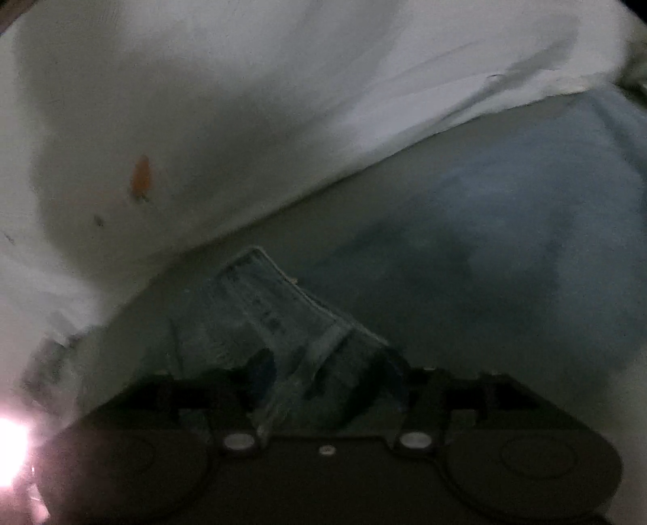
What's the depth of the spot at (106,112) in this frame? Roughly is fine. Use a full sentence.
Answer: Measured from the camera, the spot at (106,112) is 10 inches away.
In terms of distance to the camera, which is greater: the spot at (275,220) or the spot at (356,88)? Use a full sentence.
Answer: Between the spot at (275,220) and the spot at (356,88), the more distant from the lens is the spot at (275,220).
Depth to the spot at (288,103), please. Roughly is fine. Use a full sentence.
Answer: Relative to the camera, the spot at (288,103) sits at a depth of 11 inches.
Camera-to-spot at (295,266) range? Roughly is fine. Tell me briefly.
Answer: The scene depth at the spot at (295,266) is 12 inches.
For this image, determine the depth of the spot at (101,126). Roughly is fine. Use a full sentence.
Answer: The camera is separated from the spot at (101,126) by 11 inches.
